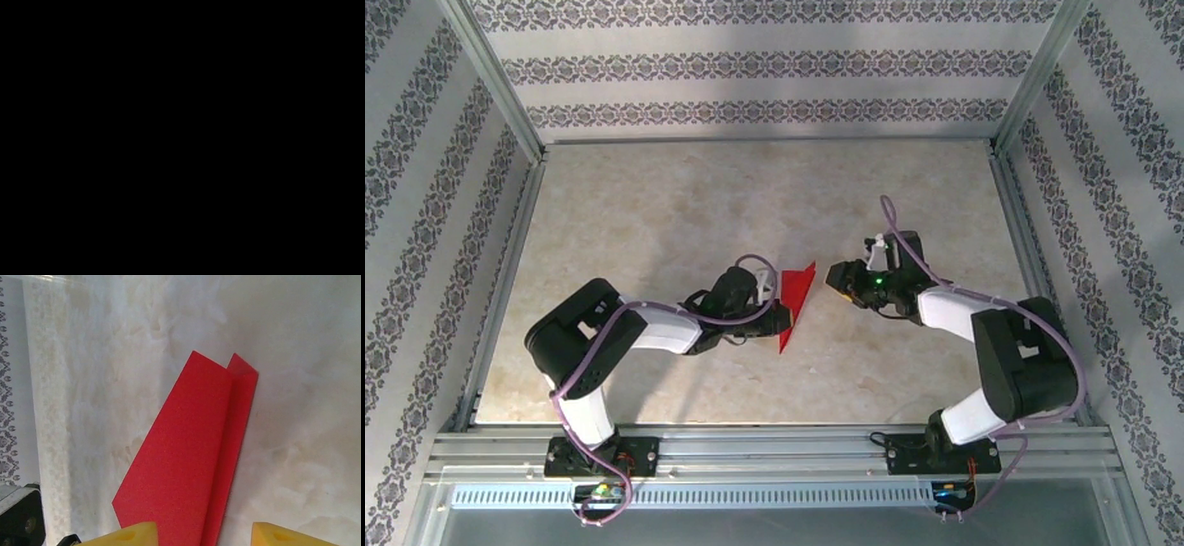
| fingertip-to-paper plane near (190, 462) lateral offset (millimetres) | left 7 |
| forward distance from fingertips along the tool axis to the paper plane near (190, 462) (millimetres) | 57 |
